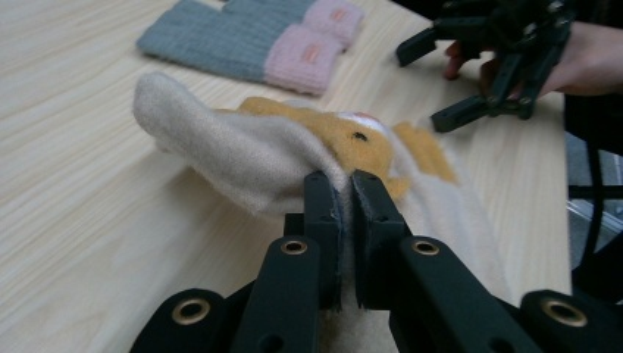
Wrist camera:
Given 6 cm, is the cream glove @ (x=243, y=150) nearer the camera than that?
No.
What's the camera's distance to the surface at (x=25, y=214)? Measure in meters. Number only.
0.165
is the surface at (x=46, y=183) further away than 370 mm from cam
No.
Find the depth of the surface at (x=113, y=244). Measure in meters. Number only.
0.166
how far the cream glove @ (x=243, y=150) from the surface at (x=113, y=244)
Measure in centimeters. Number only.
9.3
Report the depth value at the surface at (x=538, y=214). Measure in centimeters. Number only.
25.5
